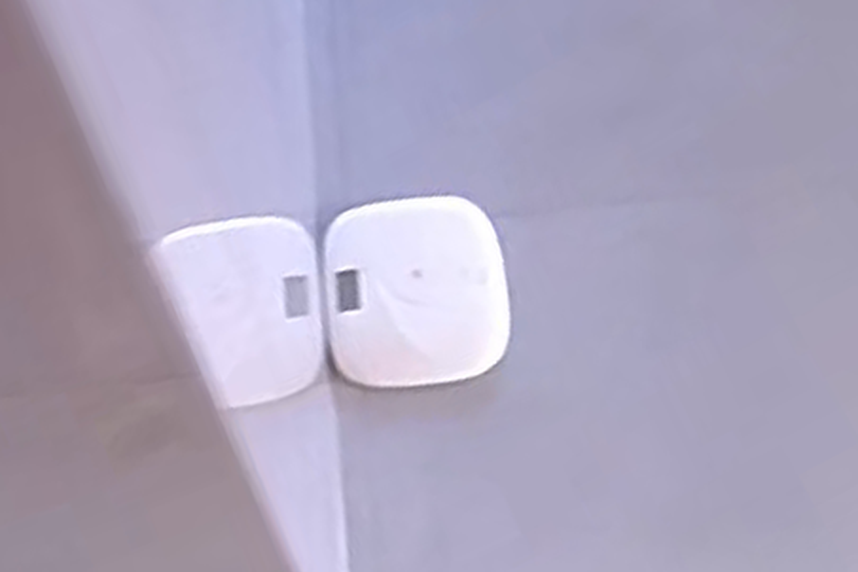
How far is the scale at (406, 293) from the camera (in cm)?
145.6
